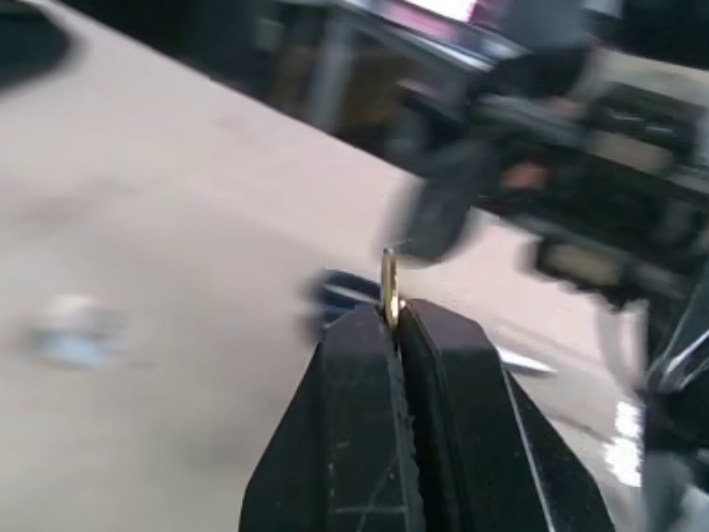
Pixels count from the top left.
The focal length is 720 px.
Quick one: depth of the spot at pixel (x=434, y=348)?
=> 7.8 cm
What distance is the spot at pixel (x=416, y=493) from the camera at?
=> 6.4 cm
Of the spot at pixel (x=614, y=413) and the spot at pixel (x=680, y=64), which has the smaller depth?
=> the spot at pixel (x=680, y=64)
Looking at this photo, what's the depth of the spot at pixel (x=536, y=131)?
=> 20.7 cm
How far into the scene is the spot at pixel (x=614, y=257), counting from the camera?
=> 20.6 cm
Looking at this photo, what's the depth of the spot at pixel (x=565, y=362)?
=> 49.6 cm
